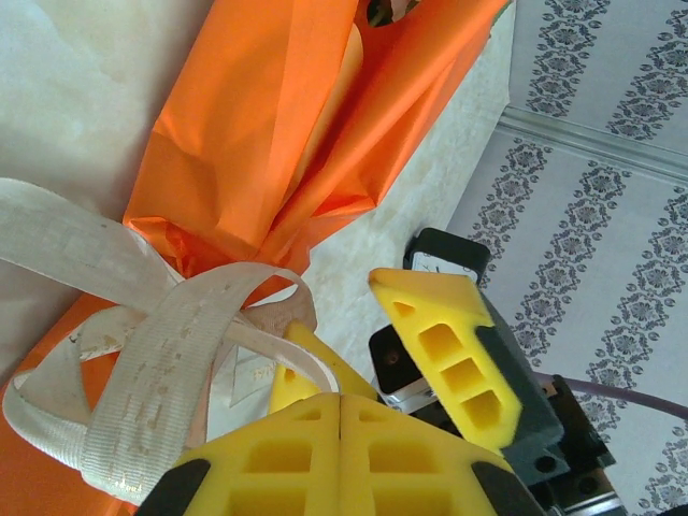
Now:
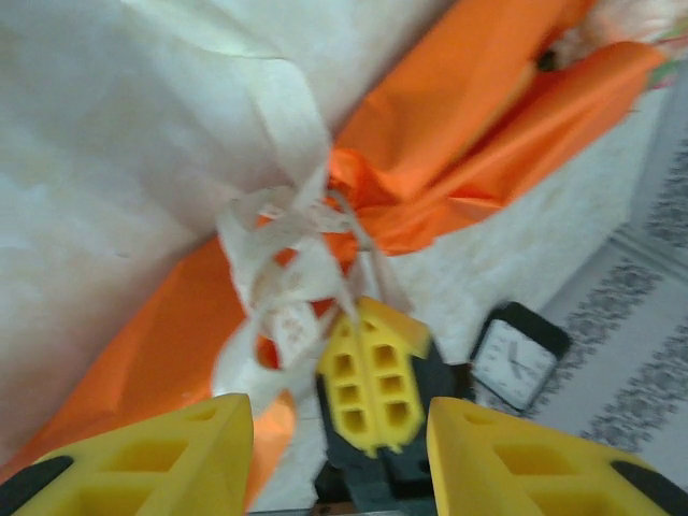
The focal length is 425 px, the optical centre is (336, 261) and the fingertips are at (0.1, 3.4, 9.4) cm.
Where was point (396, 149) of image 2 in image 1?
[214, 198]
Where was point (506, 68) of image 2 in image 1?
[323, 65]
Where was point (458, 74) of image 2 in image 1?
[262, 105]
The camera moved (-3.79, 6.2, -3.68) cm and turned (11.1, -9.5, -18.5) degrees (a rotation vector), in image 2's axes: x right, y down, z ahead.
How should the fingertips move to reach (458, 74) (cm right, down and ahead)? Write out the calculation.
Match in image 1: (262, 105)
Lens distortion: small
Corrected for the turn = (262, 105) rotated by (-11.1, 9.5, 18.5) degrees = (371, 189)
Disparity in y = 189 - 74 = 115 px
Pixels from centre = 189 - 261 = -72 px
Depth = (focal length × move down - pixels from centre × move ahead) / disparity = (425 × 6.2 - (-72) × (-3.68)) / 115 = (2635 - 264.96) / 115 = 2370.04 / 115 = 20.6 cm
Right of the camera = (x - centre x) × depth / focal length = (458 - 336) × 20.6 / 425 = 5.9 cm
Down from the camera = (y - centre y) × depth / focal length = (74 - 261) × 20.6 / 425 = -9.1 cm
From the fingertips = (right, down, depth) - fingertips = (5.9, -9.1, 20.6) - (0.1, 3.4, 9.4) = (5.8, -12.5, 11.2) cm
Between the fingers? no
